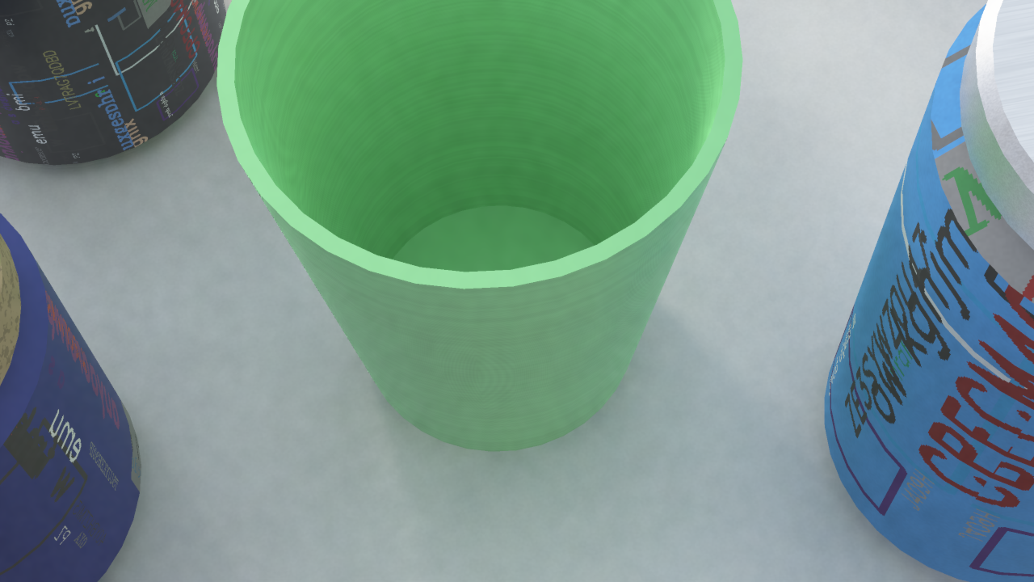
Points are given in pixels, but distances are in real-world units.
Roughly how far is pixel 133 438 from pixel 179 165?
7.5 centimetres

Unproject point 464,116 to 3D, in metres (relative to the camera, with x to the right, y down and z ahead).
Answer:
(-0.012, -0.038, 0.365)

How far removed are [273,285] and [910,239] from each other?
0.165 metres

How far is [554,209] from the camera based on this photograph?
0.389 m

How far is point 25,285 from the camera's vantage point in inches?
11.73

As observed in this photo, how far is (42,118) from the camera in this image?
38.0cm

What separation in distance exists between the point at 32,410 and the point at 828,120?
20.6 cm

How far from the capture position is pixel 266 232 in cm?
39.6

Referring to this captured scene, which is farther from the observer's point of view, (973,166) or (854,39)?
(854,39)

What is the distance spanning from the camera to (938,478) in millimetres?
315

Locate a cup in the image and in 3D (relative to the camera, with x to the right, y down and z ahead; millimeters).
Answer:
(484, 185), at (-8, -24, 387)

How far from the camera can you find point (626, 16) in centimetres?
32.3

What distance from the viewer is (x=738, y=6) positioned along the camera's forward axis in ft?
1.384

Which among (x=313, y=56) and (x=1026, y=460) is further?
(x=313, y=56)

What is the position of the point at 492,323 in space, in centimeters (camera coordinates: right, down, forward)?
(-0.4, 0.6, 28.5)

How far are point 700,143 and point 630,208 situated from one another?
0.064 m

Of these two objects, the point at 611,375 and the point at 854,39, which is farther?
the point at 854,39

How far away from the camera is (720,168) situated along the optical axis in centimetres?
40.1
